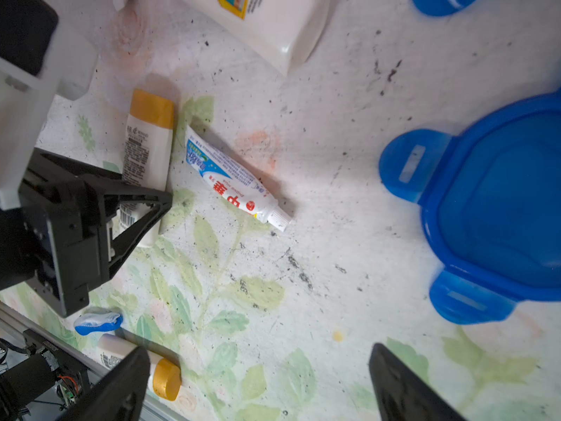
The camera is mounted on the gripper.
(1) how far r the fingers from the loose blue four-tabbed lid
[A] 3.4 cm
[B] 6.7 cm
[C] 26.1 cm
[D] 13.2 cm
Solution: D
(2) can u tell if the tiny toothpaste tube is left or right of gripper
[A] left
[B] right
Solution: A
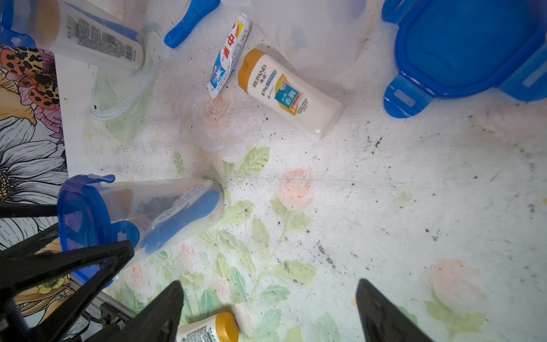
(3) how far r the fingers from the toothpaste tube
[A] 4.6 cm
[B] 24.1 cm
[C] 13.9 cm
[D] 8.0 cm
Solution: B
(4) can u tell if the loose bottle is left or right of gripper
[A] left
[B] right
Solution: B
